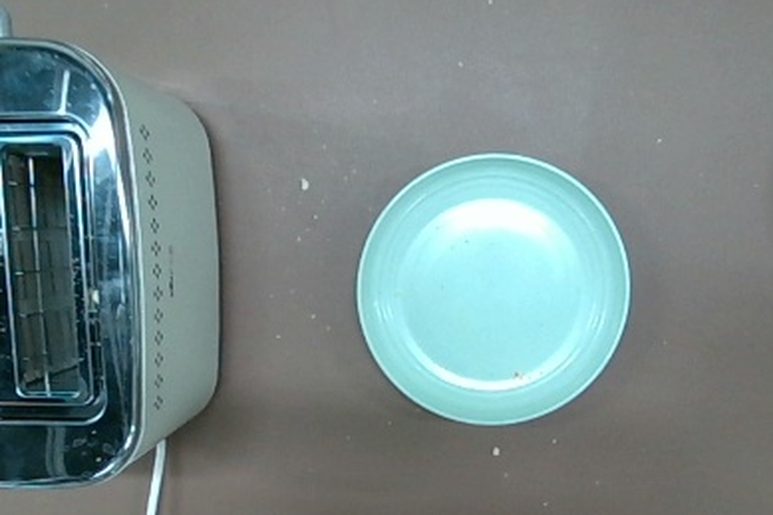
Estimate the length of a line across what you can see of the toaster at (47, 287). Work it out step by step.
Physical size ≈ 24.4 cm
Edges: (22, 37), (67, 485)
Size in pixels = √((67 - 22)² + (485 - 37)²) = 450 px
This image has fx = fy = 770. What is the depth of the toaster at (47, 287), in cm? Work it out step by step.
Distance = focal length · physical size / size in pixels = 770 · 24.4 / 450 = 41.8 cm
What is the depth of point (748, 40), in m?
0.551
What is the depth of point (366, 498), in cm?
62.2
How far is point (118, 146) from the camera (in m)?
0.412
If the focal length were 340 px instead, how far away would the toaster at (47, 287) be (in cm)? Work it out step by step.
Distance = focal length · physical size / size in pixels = 340 · 24.4 / 450 = 18.4 cm
